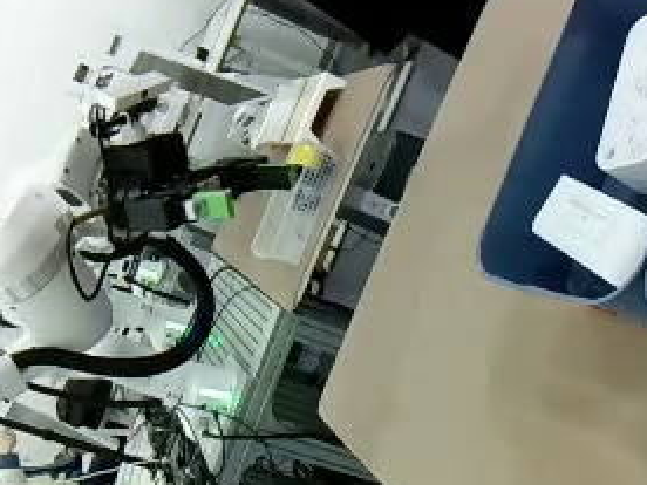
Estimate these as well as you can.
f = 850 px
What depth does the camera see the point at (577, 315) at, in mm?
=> It's about 648mm away.
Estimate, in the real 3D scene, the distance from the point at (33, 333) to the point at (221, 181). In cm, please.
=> approx 24.2cm
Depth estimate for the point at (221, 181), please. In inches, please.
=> Somewhere near 31.7in.
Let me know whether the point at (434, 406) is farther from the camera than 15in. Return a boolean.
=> true
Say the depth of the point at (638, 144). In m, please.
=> Somewhere near 0.553m.
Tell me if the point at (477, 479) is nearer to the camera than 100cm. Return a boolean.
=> true
